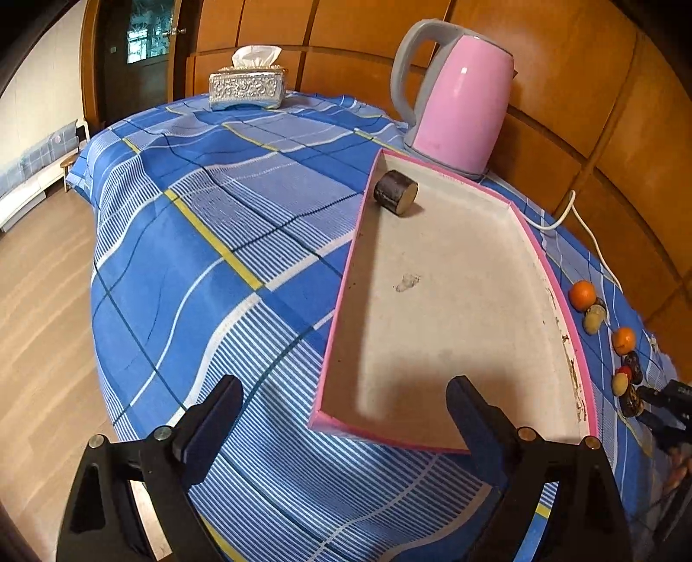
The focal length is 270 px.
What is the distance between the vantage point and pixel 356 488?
0.377 feet

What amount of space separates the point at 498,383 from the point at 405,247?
125mm

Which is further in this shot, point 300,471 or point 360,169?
point 360,169

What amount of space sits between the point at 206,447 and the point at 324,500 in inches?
3.61

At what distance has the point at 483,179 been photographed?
392mm

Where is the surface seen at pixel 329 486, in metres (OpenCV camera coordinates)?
(-0.008, 0.101, 0.120)

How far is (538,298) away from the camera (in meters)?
0.203

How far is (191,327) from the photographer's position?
0.150m

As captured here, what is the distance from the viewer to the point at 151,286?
169 mm

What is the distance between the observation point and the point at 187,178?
21.4 cm

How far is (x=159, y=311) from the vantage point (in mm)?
164

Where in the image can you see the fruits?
(624, 339)

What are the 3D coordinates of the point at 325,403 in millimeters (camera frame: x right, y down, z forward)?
(-8, 45, 111)

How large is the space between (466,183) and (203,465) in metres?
0.354

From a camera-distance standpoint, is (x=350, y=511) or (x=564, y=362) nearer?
(x=350, y=511)

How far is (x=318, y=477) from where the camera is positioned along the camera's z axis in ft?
0.400

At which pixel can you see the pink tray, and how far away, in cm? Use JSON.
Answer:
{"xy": [342, 298], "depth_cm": 12.4}

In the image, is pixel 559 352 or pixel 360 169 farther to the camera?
pixel 360 169

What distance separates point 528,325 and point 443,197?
0.599ft
